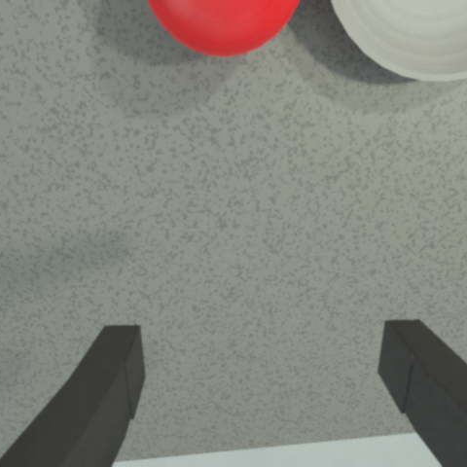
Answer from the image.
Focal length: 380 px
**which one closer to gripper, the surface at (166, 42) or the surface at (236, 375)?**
the surface at (166, 42)

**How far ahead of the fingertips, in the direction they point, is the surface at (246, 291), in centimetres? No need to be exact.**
approximately 15cm

